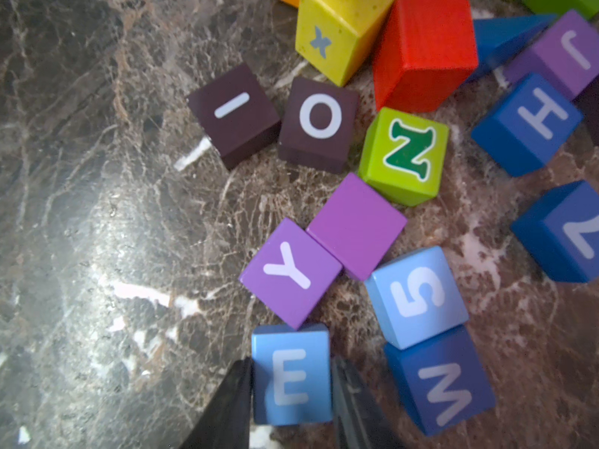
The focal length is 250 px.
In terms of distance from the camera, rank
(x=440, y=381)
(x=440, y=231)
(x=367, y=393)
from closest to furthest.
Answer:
1. (x=367, y=393)
2. (x=440, y=381)
3. (x=440, y=231)

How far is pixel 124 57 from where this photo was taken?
118mm

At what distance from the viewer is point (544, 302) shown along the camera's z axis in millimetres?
120

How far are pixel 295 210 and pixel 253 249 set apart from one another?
0.025 meters

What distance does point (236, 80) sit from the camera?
105 millimetres

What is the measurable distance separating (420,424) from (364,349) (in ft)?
0.098

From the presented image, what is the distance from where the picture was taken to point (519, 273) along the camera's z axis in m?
0.121

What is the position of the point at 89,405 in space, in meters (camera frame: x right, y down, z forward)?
(-0.086, 0.069, 0.097)

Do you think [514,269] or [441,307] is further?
[514,269]

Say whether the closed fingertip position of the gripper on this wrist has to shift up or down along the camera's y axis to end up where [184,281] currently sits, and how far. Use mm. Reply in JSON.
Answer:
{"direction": "up", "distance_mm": 30}

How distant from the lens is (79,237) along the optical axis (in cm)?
10.5

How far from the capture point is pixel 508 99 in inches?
4.56

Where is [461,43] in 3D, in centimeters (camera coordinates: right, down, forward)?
(6.1, -6.4, 10.0)

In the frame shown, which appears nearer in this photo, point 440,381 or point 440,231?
point 440,381

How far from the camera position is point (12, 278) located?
100 millimetres

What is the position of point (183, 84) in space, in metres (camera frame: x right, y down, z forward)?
(-0.056, -0.062, 0.119)

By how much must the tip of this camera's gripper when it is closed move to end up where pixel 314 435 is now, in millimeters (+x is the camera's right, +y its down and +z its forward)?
(10, 29, 10)

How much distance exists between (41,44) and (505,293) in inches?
9.53

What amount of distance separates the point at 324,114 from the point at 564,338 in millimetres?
143

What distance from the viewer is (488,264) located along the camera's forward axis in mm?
120

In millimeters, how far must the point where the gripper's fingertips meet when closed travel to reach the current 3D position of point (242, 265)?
45

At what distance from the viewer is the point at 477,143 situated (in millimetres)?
127

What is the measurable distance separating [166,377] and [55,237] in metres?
0.075

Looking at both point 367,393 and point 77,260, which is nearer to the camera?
point 367,393

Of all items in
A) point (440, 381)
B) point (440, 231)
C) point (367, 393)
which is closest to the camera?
point (367, 393)

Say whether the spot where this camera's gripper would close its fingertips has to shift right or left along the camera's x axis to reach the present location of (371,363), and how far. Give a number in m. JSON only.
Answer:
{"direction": "right", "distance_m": 0.035}

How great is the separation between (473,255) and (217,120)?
12.6cm
